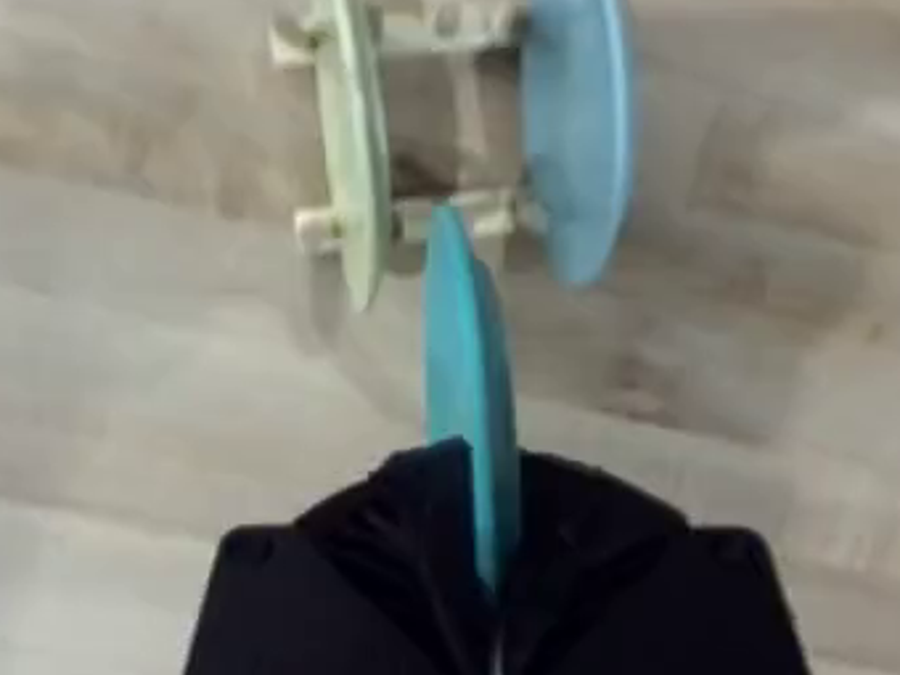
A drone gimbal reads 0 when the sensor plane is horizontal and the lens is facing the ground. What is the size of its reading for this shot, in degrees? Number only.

11

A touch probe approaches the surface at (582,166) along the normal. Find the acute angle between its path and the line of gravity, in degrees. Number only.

82

